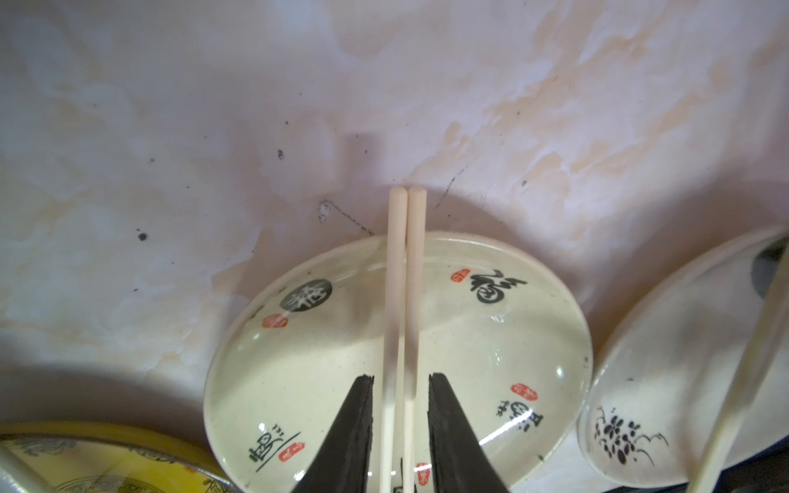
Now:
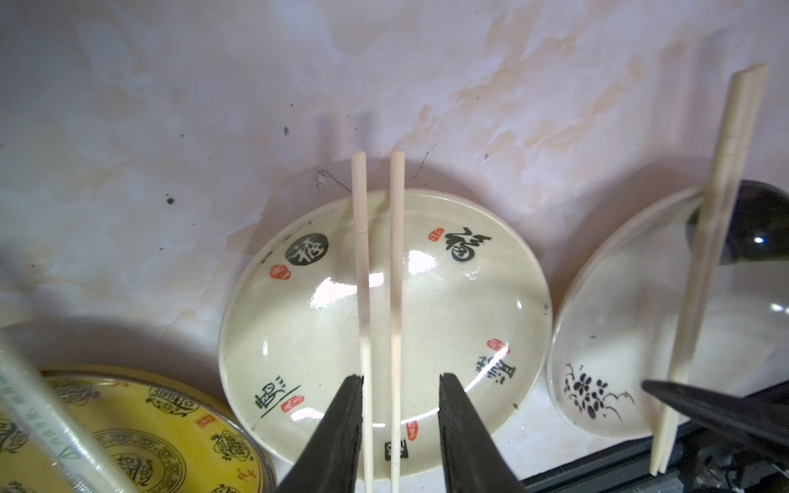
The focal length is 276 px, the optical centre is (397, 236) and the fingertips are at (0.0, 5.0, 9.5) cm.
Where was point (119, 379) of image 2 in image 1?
[90, 441]
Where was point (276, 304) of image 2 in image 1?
[271, 353]
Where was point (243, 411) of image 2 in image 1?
[235, 469]
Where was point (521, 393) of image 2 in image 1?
[548, 444]
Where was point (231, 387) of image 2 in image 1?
[220, 446]
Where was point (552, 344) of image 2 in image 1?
[589, 396]
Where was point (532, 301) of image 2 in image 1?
[569, 349]
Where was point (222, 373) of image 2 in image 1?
[209, 432]
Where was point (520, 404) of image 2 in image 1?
[547, 456]
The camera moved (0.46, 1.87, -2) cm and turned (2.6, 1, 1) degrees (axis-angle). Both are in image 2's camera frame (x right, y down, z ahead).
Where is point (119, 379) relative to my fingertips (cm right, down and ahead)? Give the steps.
Same point in image 1: (90, 441)
Lens distortion: small
Without the rotation = (90, 441) rotated by (-2.6, -1, -1) degrees = (71, 471)
Disparity in y = 471 − 379 = 92 px
Pixels from centre = 471 − 236 = 235 px
Depth = (focal length × move down − pixels from centre × move ahead) ÷ disparity = (276 × 1.87 − 235 × (-2)) ÷ 92 = (516.12 − (-470)) ÷ 92 = 986.12 ÷ 92 = 10.7 cm
Right of the camera ≈ -10.8 cm
Down from the camera ≈ 5.2 cm
Offset = (right, down, depth) − fingertips = (-10.8, 5.2, 10.7) − (0.0, 5.0, 9.5) = (-10.8, 0.2, 1.2) cm
If I closed now, would that point be between the fingertips? no
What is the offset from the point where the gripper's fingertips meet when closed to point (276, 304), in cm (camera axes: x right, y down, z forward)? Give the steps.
Same point in image 1: (271, 353)
Lens distortion: small
Without the rotation = (271, 353) rotated by (-2.6, -1, -1) degrees = (265, 371)
Disparity in y = 371 − 304 = 67 px
Pixels from centre = 371 − 236 = 135 px
Depth = (focal length × move down − pixels from centre × move ahead) ÷ disparity = (276 × 1.87 − 135 × (-2)) ÷ 67 = (516.12 − (-270)) ÷ 67 = 786.12 ÷ 67 = 11.7 cm
Right of the camera ≈ -5.1 cm
Down from the camera ≈ 2.7 cm
Offset = (right, down, depth) − fingertips = (-5.1, 2.7, 11.7) − (0.0, 5.0, 9.5) = (-5.1, -2.3, 2.2) cm
If I closed now, would that point be between the fingertips? no
